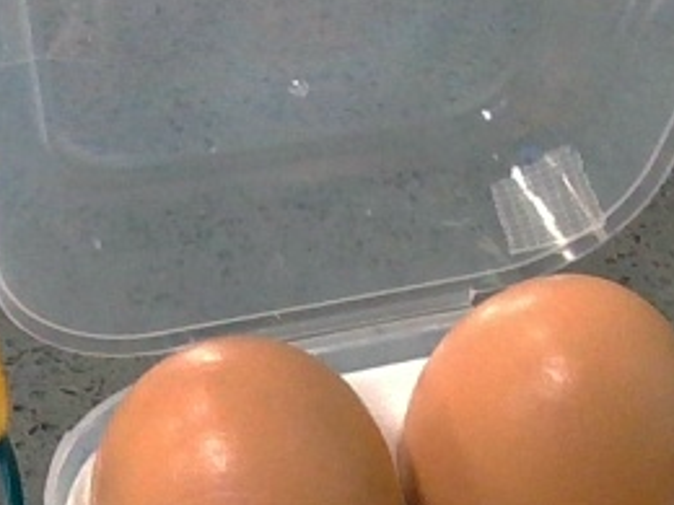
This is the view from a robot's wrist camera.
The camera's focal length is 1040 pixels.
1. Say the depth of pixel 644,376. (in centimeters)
About 13.4 centimeters
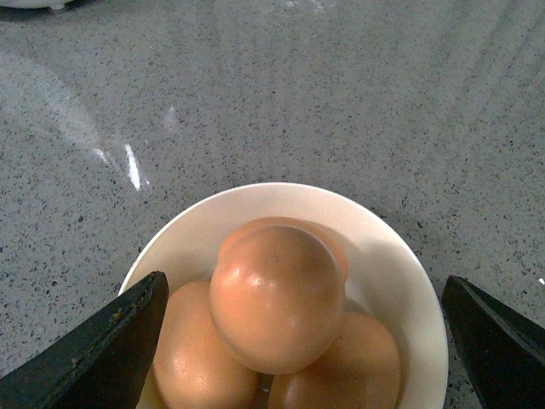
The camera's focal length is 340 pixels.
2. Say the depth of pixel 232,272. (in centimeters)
About 9.4 centimeters
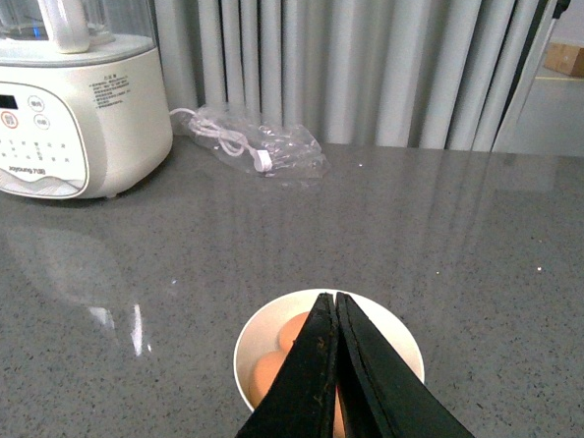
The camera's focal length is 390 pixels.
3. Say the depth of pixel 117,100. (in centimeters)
About 43.5 centimeters
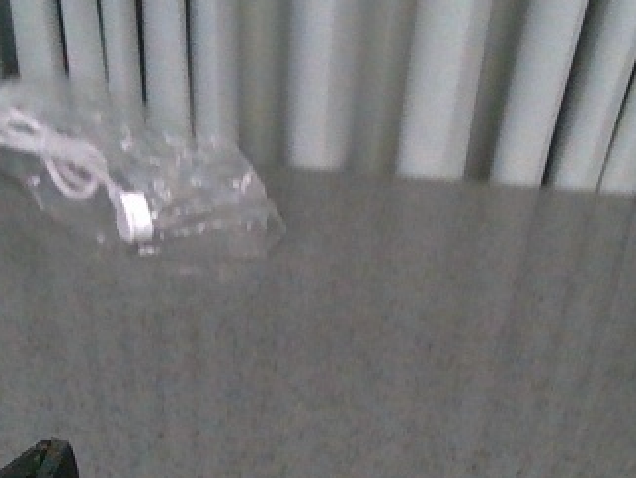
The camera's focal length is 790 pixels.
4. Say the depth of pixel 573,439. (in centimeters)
About 32.7 centimeters
